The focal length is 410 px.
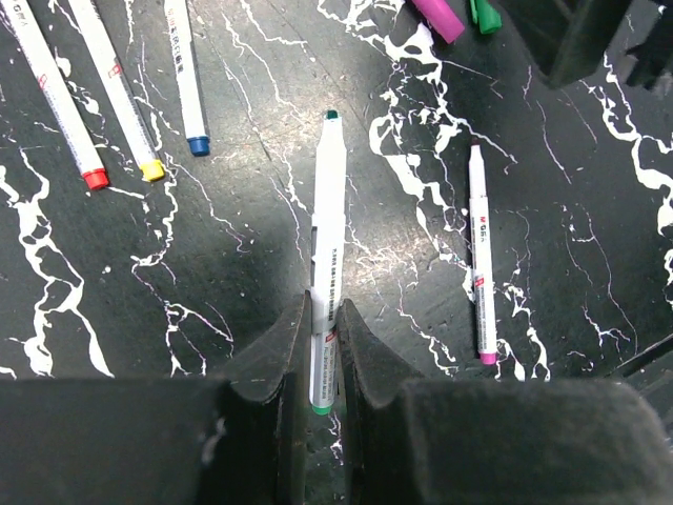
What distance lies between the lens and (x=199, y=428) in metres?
0.039

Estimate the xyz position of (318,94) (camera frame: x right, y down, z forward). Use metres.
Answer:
(-0.006, -0.086, 0.219)

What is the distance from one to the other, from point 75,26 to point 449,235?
0.221m

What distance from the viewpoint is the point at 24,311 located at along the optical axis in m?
0.208

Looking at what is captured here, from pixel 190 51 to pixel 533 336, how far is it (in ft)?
0.834

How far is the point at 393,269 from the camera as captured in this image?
23.8cm

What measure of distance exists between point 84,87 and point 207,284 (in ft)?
0.374

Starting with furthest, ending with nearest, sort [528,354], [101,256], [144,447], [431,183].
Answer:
[528,354]
[431,183]
[101,256]
[144,447]

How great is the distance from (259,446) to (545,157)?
0.250m

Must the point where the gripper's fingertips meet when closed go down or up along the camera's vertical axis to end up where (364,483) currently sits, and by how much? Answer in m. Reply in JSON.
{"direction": "down", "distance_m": 0.019}

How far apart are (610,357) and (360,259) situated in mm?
184

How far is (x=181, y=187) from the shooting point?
21.3 centimetres

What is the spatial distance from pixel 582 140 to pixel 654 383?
0.578 feet

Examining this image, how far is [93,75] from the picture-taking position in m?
0.200

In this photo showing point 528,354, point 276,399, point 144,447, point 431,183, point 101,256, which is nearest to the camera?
point 144,447

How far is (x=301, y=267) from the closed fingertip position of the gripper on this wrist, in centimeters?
8.1

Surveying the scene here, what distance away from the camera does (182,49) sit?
19.6cm

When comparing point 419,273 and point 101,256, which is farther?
point 419,273

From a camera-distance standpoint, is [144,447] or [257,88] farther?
[257,88]

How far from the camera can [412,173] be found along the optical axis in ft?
0.763

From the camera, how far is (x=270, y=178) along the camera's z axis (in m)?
0.220

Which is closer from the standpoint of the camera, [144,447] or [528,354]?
[144,447]

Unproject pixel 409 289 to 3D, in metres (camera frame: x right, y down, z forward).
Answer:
(0.047, 0.020, 0.241)

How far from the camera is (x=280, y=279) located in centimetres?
22.7

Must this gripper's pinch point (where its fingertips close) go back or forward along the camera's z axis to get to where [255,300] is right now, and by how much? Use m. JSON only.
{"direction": "forward", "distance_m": 0.077}

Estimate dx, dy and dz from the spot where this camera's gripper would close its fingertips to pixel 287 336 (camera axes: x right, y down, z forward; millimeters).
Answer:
(-9, 1, -45)

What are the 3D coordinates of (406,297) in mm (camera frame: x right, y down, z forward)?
(45, 24, 241)
